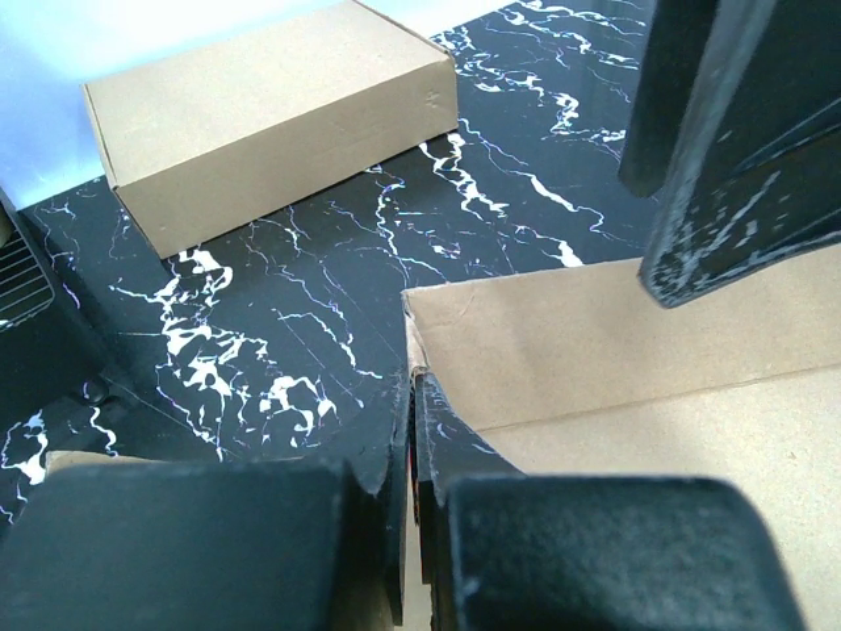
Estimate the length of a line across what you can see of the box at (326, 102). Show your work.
Real size ≈ 25.8 cm
Edge pixels: (107, 176), (452, 61)
Size in the image = √((452 − 107)² + (176 − 61)²) = 364 px
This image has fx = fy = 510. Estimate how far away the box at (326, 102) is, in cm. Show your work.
Distance from the camera = focal length × real size ÷ size in the image = 510 × 25.8 ÷ 364 = 36.1 cm
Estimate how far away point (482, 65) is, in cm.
50.2
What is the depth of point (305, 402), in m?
0.277
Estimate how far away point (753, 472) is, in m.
0.197
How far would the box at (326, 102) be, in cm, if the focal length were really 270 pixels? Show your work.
Distance from the camera = focal length × real size ÷ size in the image = 270 × 25.8 ÷ 364 = 19.1 cm
